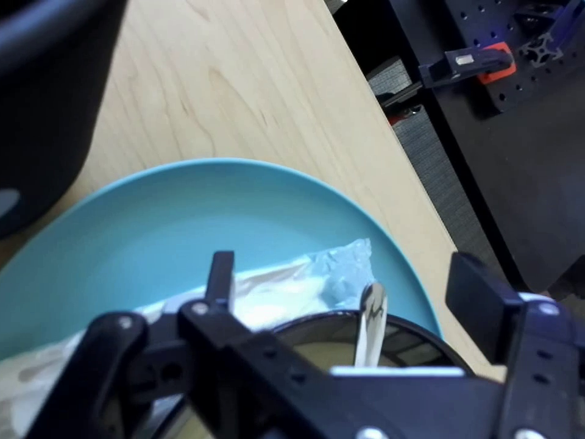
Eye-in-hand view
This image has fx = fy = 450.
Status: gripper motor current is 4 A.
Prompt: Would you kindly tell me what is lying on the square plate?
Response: The plate is actually round, and a crumpled, pale plastic-like item is lying on it.

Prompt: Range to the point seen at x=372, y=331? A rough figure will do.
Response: 20 centimeters

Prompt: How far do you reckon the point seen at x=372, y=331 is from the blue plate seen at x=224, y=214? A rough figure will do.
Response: 10 centimeters

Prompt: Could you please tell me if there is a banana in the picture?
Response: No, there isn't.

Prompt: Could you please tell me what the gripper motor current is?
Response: It is 4 A.

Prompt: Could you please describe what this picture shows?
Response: A black gripper is over a round blue plate holding a crumpled, pale plastic-like item and a round, dark-rimmed object, on a light wooden surface with black equipment nearby.

